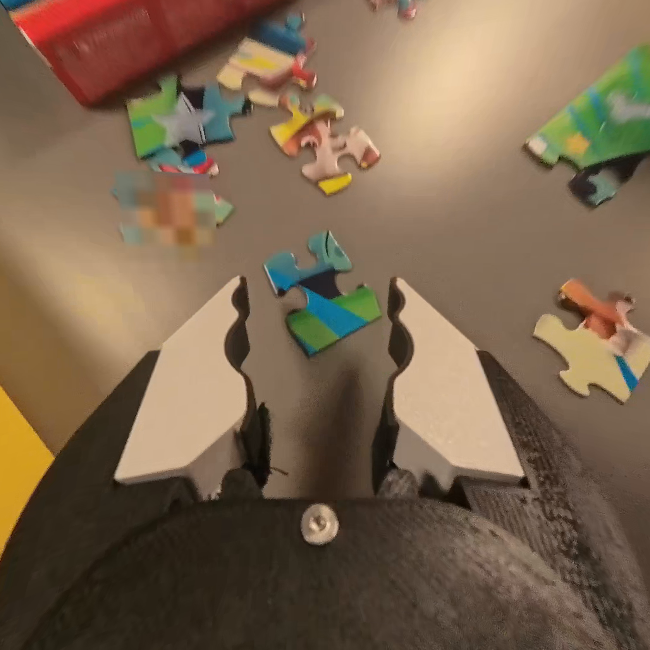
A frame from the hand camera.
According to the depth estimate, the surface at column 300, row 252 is 18.0 cm from the camera.
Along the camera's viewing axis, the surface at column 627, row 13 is 21.5 cm out.
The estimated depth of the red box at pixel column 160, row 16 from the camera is 17.1 cm.
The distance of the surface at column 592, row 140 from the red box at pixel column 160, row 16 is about 27.6 cm.
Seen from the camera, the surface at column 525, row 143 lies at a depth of 19.5 cm.
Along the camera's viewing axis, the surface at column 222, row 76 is 19.5 cm out.
